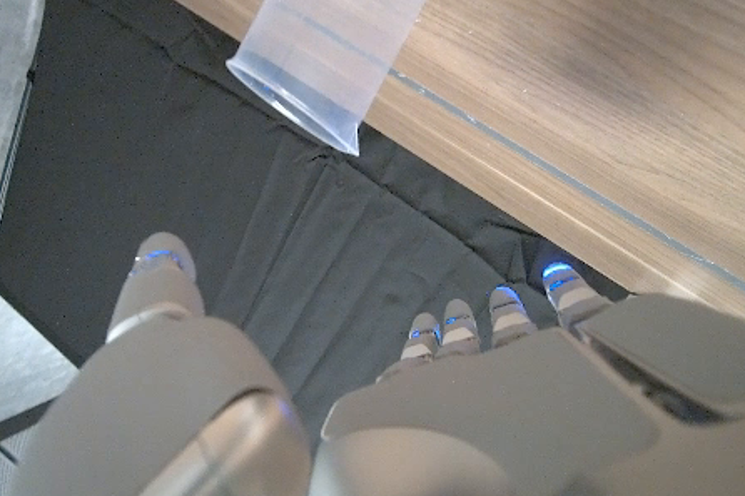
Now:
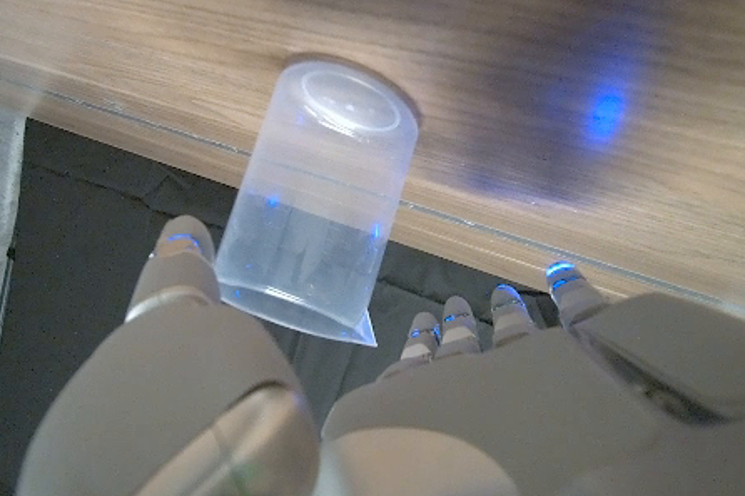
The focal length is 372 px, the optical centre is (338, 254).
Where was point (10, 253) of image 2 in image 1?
[30, 75]
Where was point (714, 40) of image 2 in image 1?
out of view
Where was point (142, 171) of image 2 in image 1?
[169, 18]
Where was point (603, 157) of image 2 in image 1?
[581, 29]
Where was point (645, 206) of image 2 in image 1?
[611, 99]
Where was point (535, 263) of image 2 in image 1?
[521, 181]
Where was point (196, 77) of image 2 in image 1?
out of view
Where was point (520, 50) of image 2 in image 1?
out of view
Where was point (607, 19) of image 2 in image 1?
out of view
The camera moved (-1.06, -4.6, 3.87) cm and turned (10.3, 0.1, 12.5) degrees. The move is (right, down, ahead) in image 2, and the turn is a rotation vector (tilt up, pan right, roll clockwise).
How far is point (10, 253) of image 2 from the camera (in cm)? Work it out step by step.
In image 1: (30, 75)
Lens distortion: small, but non-square pixels can throw off triangulation
Estimated depth ≈ 69.2 cm
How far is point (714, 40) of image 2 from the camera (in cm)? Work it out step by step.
In image 1: out of view, so can't triangulate
Estimated depth ≈ 7.5 cm
